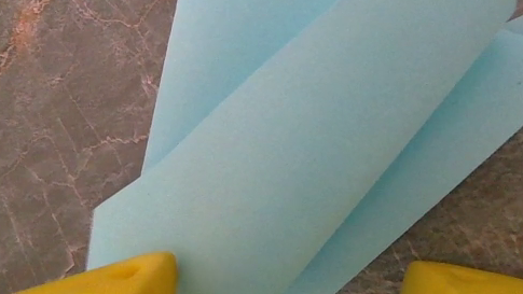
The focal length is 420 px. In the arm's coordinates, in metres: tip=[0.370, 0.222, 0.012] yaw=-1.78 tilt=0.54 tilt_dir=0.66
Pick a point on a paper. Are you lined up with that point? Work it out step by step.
Paper: pixel (281, 120)
Where the gripper would land: (298, 272)
Error right in the image ≈ 0.000 m
Error up in the image ≈ 0.035 m
Image right, in the arm's axes = (cos(yaw), sin(yaw)) = (cos(-1.78), sin(-1.78)) = (-0.208, -0.978)
Image up, in the arm's axes = (-sin(yaw), cos(yaw)) = (0.978, -0.208)
Move = error right × image right + error up × image up = 0.000 × (-0.208, -0.978) + 0.035 × (0.978, -0.208) = (0.034, -0.007) m
Goal = tip + move = (0.370, 0.222) + (0.034, -0.007) = (0.404, 0.215) m
Length of the move = √(0.034² + (-0.007)²) = 0.035 m
Lined up (within 0.02 m)? 0.035 ≥ 0.02, so no
